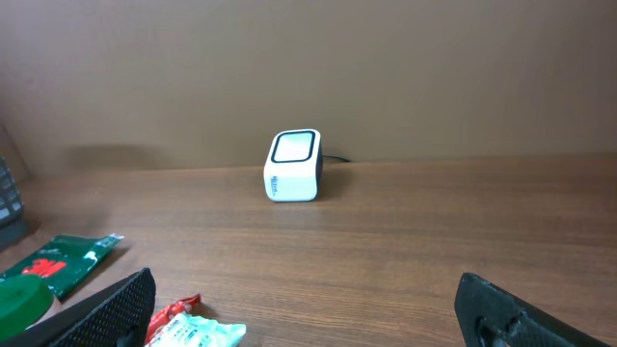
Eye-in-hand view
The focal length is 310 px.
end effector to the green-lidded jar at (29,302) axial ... 13.1 centimeters
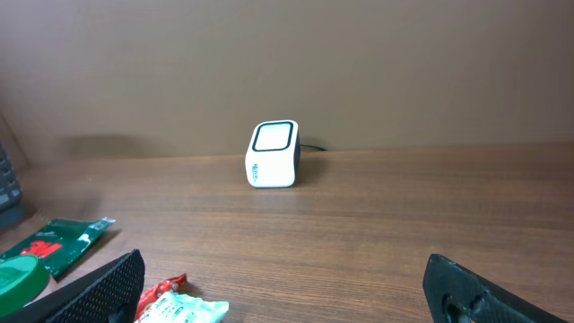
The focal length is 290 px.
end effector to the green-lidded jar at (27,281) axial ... 13.1 centimeters
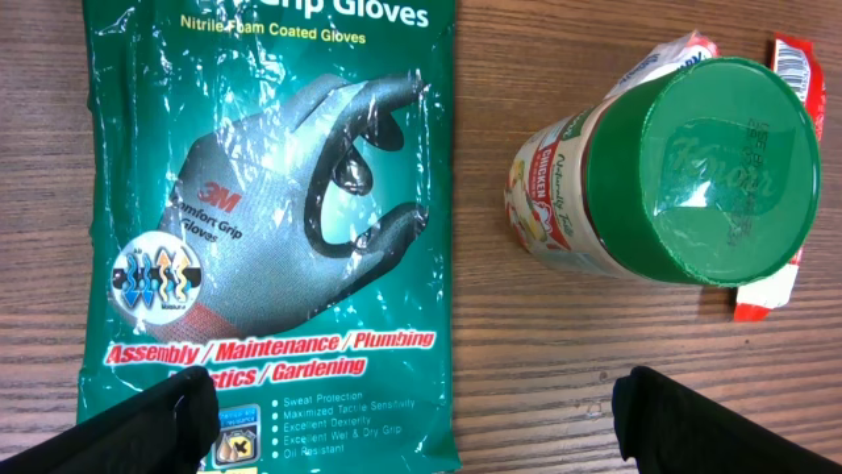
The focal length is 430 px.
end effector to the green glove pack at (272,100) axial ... 9.1 centimeters
